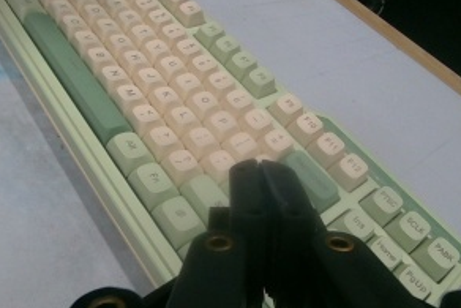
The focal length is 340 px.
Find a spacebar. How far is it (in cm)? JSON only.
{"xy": [108, 122], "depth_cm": 18.4}
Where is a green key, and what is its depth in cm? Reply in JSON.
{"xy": [319, 185], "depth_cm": 18.8}
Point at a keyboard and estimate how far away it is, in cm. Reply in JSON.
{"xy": [168, 106], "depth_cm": 20.3}
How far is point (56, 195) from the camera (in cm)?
18.2
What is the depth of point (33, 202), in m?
0.176
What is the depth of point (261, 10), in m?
0.375
